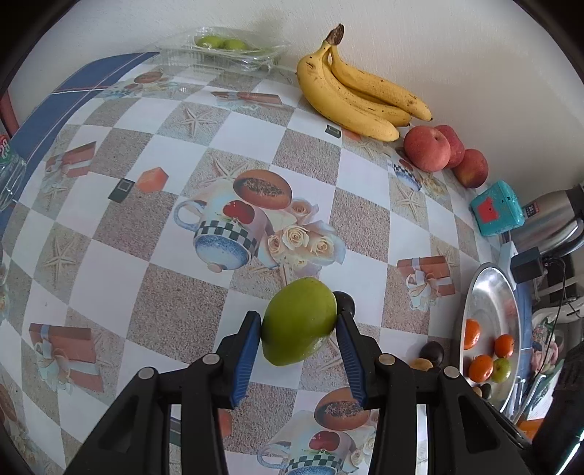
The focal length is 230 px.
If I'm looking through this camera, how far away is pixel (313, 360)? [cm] Its depth is about 15.6 centimeters.
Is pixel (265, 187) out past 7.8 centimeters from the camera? yes
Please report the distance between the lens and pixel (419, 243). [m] Close to 0.225 meters.
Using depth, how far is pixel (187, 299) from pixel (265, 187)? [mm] 114 millimeters or so.
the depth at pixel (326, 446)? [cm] About 13.1 centimeters from the camera.
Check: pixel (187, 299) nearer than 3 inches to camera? no
